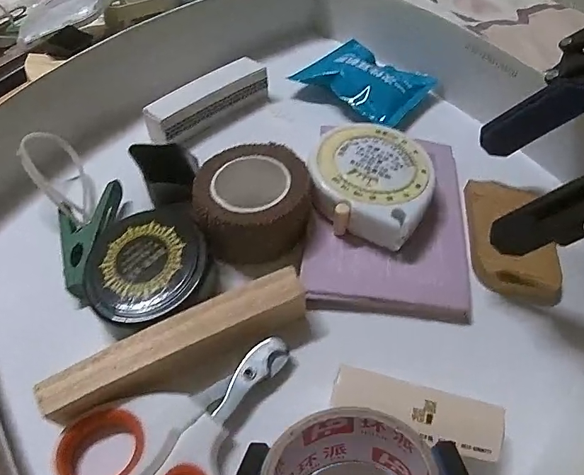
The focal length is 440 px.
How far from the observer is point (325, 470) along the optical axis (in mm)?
122

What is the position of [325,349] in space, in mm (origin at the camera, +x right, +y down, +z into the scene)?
(12, 39, 147)

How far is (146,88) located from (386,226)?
160 mm

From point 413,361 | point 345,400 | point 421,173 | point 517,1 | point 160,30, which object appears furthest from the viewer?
point 517,1

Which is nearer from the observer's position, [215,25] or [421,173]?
[421,173]

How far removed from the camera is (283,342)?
148mm

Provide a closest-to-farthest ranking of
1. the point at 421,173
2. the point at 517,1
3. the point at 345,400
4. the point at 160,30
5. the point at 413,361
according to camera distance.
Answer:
the point at 345,400
the point at 413,361
the point at 421,173
the point at 160,30
the point at 517,1

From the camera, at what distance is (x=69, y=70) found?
189 millimetres

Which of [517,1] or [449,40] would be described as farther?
[517,1]

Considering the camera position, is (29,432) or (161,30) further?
(161,30)

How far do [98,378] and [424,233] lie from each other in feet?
0.431

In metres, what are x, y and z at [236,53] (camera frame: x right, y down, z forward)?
(-0.037, -0.117, 0.257)

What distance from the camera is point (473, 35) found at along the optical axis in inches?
8.24

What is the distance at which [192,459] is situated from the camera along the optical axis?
0.117 metres

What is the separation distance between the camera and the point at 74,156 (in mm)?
198

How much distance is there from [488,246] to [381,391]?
3.31 inches

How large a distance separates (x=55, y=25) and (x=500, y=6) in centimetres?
40.1

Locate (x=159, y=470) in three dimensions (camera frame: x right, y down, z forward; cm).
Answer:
(-4.3, 6.8, 11.5)

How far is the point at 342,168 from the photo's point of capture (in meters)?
0.168

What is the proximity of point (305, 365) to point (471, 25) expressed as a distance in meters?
0.332

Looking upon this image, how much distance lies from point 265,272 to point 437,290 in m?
0.065

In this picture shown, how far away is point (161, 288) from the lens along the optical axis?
14.0 centimetres

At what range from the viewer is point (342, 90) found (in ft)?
0.731
